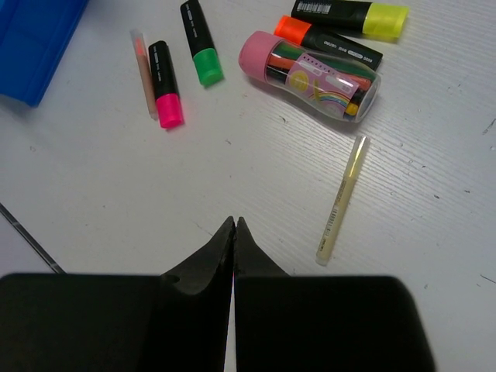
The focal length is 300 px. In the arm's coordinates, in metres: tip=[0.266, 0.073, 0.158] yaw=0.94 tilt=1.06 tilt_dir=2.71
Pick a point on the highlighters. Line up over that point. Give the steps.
Highlighters: pixel (202, 39)
Going straight down, the gripper lands at: (293, 228)
Offset right in the picture ≈ -0.091 m
Offset up in the picture ≈ 0.203 m
Picture right, in the arm's axes = (cos(yaw), sin(yaw)) = (cos(0.94), sin(0.94)) = (0.590, 0.808)
Picture up, in the arm's axes = (-sin(yaw), cos(yaw)) = (-0.808, 0.590)
Move = offset right × picture right + offset up × picture up = -0.091 × (0.590, 0.808) + 0.203 × (-0.808, 0.590) = (-0.218, 0.046) m
Target = tip + move = (0.266, 0.073) + (-0.218, 0.046) = (0.048, 0.119) m
Length of the move = √((-0.218)² + 0.046²) = 0.223 m
Lined up already (within 0.02 m)? 0.223 ≥ 0.02, so no
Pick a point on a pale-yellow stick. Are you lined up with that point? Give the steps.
Pale-yellow stick: pixel (341, 200)
Going straight down, the gripper lands at: (293, 228)
Offset right in the picture ≈ 0.045 m
Offset up in the picture ≈ 0.024 m
Picture right, in the arm's axes = (cos(yaw), sin(yaw)) = (cos(0.94), sin(0.94)) = (0.590, 0.808)
Picture up, in the arm's axes = (-sin(yaw), cos(yaw)) = (-0.808, 0.590)
Move = offset right × picture right + offset up × picture up = 0.045 × (0.590, 0.808) + 0.024 × (-0.808, 0.590) = (0.007, 0.051) m
Target = tip + move = (0.266, 0.073) + (0.007, 0.051) = (0.273, 0.124) m
Length of the move = √(0.007² + 0.051²) = 0.051 m
Lined up (within 0.02 m)? 0.051 ≥ 0.02, so no
